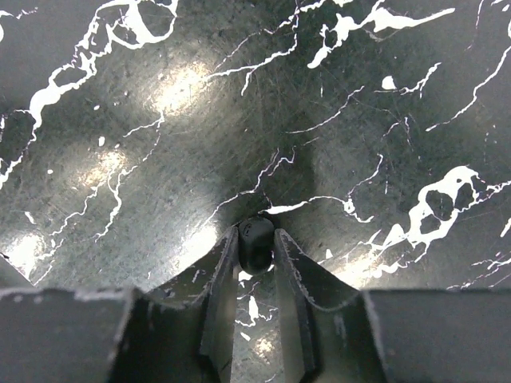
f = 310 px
Let me know the depth of the small black earbud seen at x=255, y=242. Use inches. A rough figure will do. Answer in a sentence.
It's 6 inches away.
